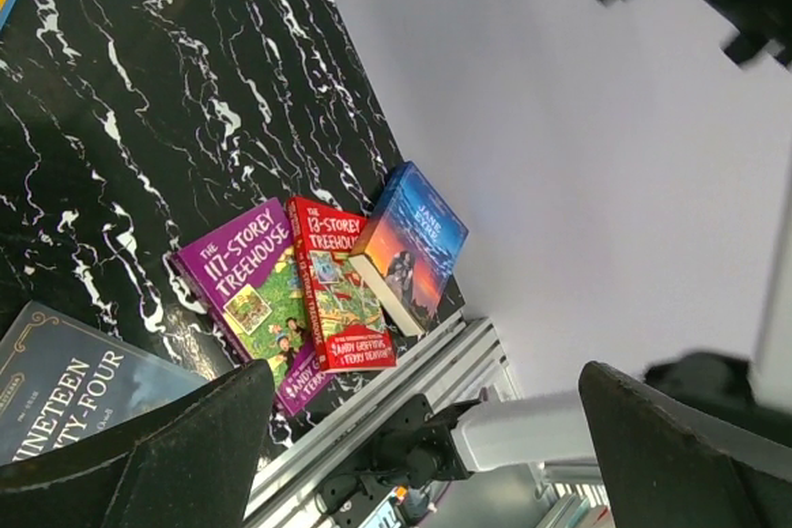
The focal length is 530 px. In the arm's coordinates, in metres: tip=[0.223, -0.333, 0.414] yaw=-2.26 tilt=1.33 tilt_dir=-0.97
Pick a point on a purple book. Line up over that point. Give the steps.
Purple book: at (240, 270)
Going straight down, the gripper lands at: (36, 436)
Error right in the picture ≈ 0.128 m
Error up in the picture ≈ 0.172 m
Picture right, in the arm's axes = (cos(yaw), sin(yaw)) = (cos(-2.26), sin(-2.26)) = (-0.636, -0.772)
Picture up, in the arm's axes = (-sin(yaw), cos(yaw)) = (0.772, -0.636)
Move = error right × picture right + error up × picture up = 0.128 × (-0.636, -0.772) + 0.172 × (0.772, -0.636) = (0.051, -0.208) m
New position = tip + move = (0.223, -0.333) + (0.051, -0.208) = (0.274, -0.541) m
Distance to move = √(0.051² + (-0.208)²) = 0.214 m
Lined up already (within 0.02 m)? 0.214 ≥ 0.02, so no
